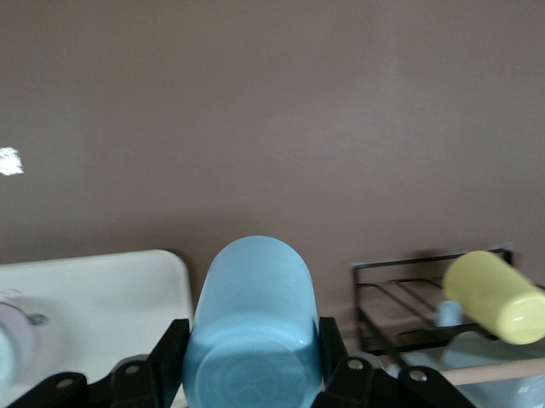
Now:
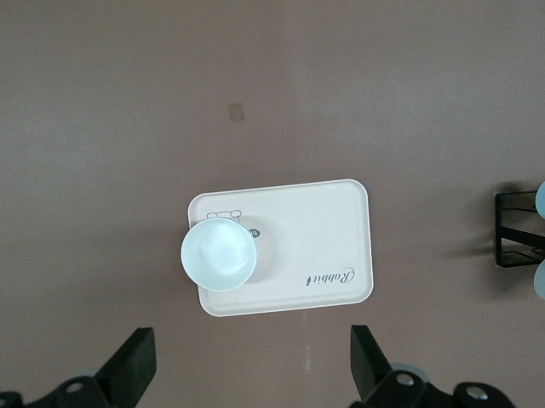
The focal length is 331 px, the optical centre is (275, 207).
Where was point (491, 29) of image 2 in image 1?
[337, 63]
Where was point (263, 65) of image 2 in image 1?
[41, 100]
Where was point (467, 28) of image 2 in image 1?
[307, 60]
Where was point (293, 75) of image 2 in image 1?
[83, 114]
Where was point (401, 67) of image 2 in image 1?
[226, 106]
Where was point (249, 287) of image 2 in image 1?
hidden
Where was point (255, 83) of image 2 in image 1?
[32, 124]
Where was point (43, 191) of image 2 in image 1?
out of view
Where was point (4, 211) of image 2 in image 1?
out of view
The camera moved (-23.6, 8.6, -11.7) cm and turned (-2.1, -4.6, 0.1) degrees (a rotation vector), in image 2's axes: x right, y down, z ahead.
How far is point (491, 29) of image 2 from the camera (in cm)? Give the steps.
Match in image 1: (337, 63)
Lens distortion: small
Without the rotation = (337, 63) rotated by (2.1, 4.6, -0.1) degrees = (366, 45)
Disparity in x = 366 − 491 = -125 px
Pixels from centre = 366 − 275 = 91 px
Depth = (focal length × move right − pixels from centre × move ahead) / disparity = (331 × (-23.6) − 91 × (-11.7)) / (-125) = (-7811.6 − (-1064.7)) / (-125) = -6746.9 / (-125) = 54.0 cm
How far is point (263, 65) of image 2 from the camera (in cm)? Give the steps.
Match in image 1: (41, 100)
Lens distortion: small
Without the rotation = (41, 100) rotated by (2.1, 4.6, -0.1) degrees = (76, 93)
Disparity in x = 76 − 263 = -187 px
Pixels from centre = 76 − 275 = -199 px
Depth = (focal length × move right − pixels from centre × move ahead) / disparity = (331 × (-23.6) − (-199) × (-11.7)) / (-187) = (-7811.6 − 2328.3) / (-187) = -10139.9 / (-187) = 54.2 cm
